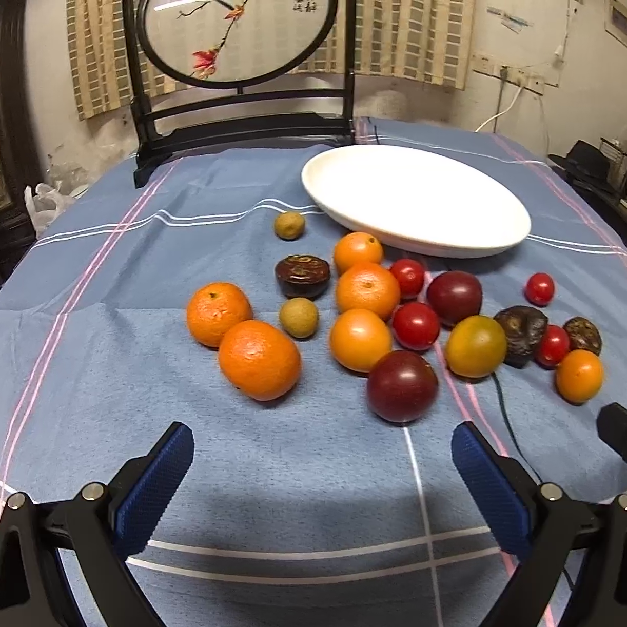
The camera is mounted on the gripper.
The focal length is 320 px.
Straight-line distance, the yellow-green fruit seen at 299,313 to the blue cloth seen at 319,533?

It comes to 12.9 cm.

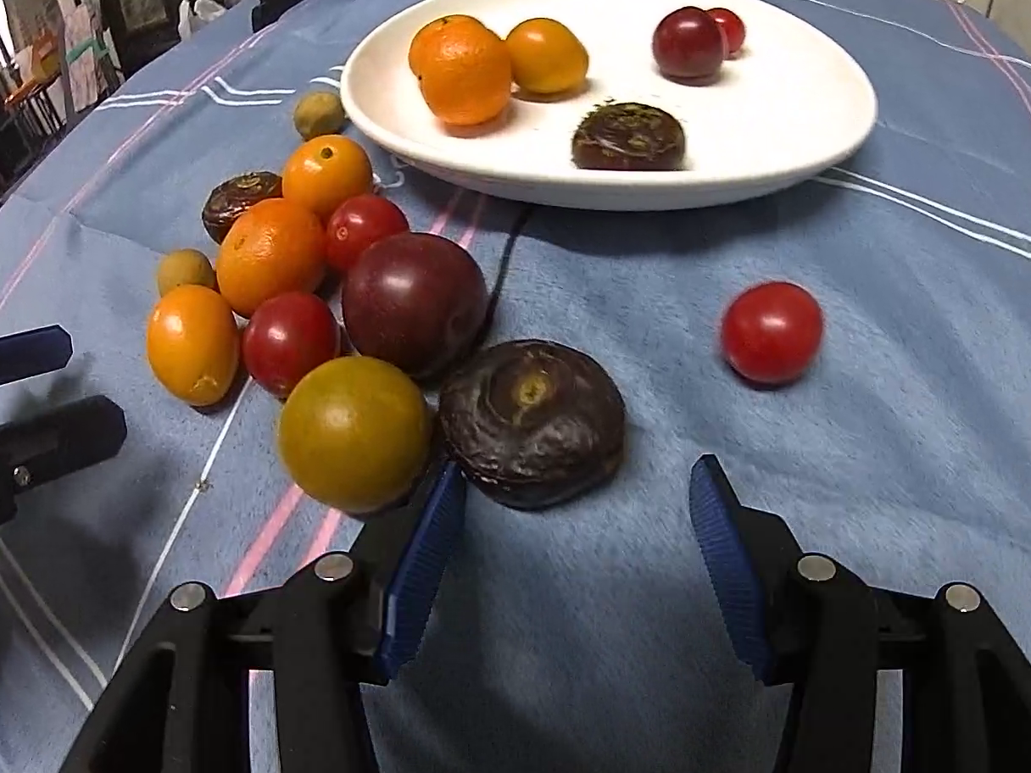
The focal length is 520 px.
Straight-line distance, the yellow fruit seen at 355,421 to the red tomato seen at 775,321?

It comes to 10.6 cm.

